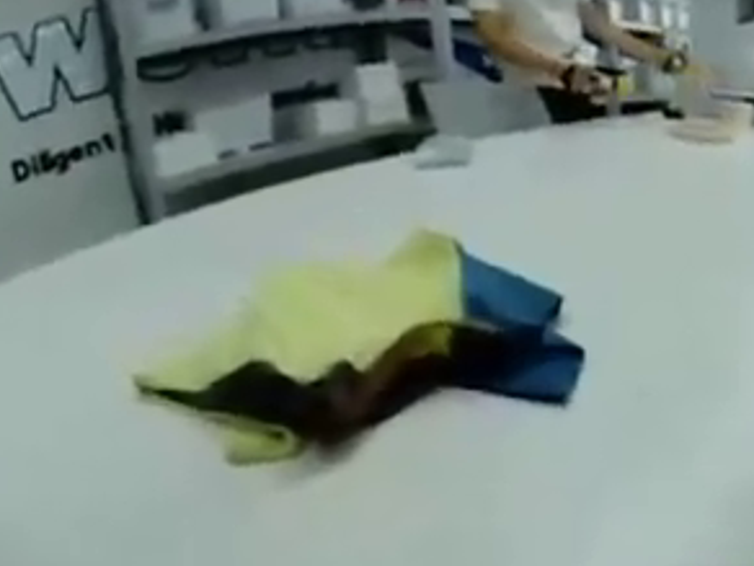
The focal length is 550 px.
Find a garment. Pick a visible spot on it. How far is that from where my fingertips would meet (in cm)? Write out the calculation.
Where the fingertips would meet: pixel (359, 560), depth: about 12.4 cm
Garment: pixel (275, 373), depth: about 33.7 cm
Forward = object depth - fingertip depth = 33.7 - 12.4 = 21.3 cm
Right of the fingertips: about -5.6 cm
Down from the fingertips: about -3.5 cm
Distance = sqrt(forward^2 + right^2 + down^2) = sqrt(21.3^2 + (-5.6)^2 + (-3.5)^2) = 22.3 cm
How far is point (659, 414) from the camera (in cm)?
30.5
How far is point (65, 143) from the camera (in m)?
2.190
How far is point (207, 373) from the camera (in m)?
0.402
